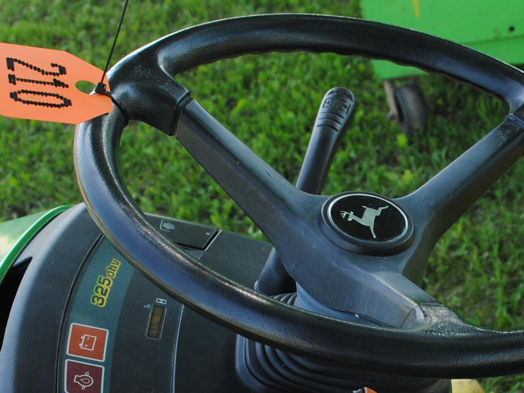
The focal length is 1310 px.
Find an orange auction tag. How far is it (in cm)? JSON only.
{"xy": [44, 85], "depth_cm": 71.9}
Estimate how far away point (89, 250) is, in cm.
85.2
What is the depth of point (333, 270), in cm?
75.0
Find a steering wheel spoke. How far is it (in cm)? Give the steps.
Position in the image: (250, 180)
Opposite edges: (181, 112), (312, 243)
Apparent span = √((312 - 181)² + (243 - 112)²) = 185 px
Real span ≈ 11.1 cm
Depth = focal length · real span / apparent span = 1310 · 11.1 / 185 = 78.6 cm
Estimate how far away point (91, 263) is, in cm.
84.3
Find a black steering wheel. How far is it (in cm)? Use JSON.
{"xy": [361, 225], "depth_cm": 76.1}
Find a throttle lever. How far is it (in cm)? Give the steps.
Position in the image: (312, 171)
Opposite edges: (267, 295), (345, 89)
Apparent span = √((345 - 267)² + (295 - 89)²) = 220 px
Real span ≈ 14.3 cm
Depth = focal length · real span / apparent span = 1310 · 14.3 / 220 = 85.2 cm
